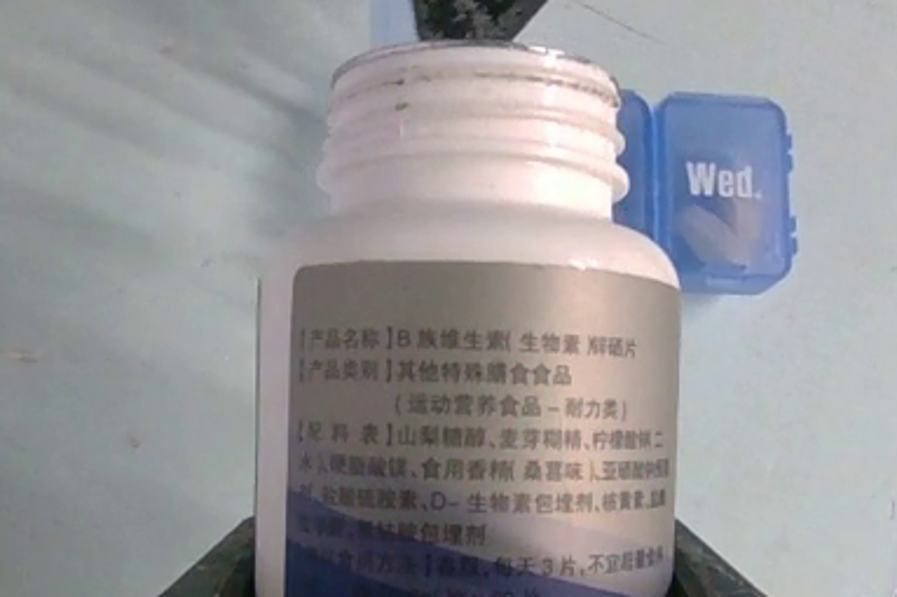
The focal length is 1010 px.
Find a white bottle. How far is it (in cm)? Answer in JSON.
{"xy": [467, 305], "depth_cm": 9.9}
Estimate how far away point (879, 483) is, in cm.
21.7
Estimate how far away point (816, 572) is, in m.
0.211
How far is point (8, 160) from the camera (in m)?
0.213
